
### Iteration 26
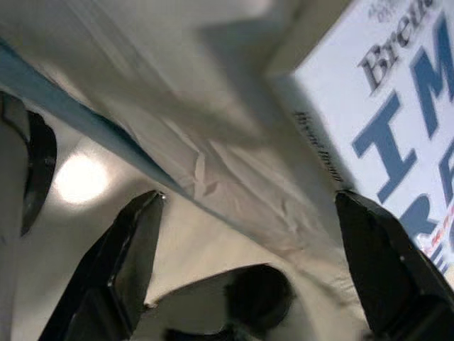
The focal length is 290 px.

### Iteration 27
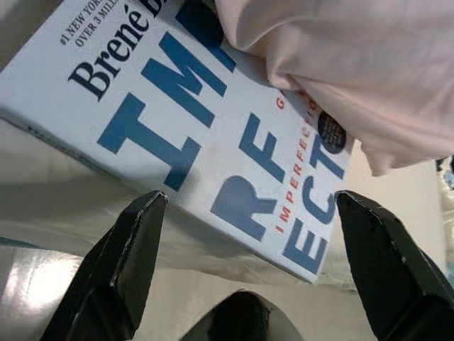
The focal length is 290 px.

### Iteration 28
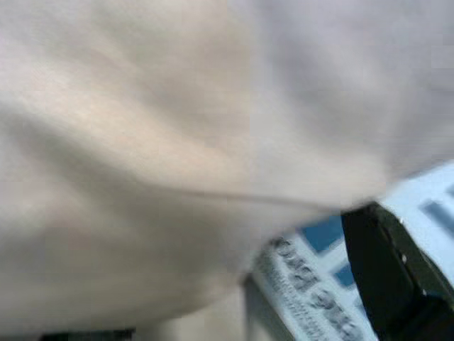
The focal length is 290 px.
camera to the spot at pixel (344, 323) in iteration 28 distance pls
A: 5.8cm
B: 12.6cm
B
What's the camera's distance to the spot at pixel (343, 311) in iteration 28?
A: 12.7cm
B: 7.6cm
A
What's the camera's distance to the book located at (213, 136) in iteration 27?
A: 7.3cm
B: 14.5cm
B
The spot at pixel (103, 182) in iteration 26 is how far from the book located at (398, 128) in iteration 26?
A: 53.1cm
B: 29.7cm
A
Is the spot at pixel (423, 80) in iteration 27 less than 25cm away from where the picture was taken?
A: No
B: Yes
B
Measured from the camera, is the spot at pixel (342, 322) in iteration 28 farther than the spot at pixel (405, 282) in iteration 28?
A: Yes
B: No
A
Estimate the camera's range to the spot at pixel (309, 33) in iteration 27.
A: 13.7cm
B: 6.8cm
A
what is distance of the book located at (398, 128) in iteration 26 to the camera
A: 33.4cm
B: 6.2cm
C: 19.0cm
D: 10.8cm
D
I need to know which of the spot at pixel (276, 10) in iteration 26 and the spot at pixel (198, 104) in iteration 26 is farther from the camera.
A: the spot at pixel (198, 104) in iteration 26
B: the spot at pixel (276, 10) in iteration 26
A
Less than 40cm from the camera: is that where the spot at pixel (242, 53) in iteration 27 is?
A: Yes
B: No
A
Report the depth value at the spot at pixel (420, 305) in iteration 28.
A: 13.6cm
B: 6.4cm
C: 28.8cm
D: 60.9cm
B
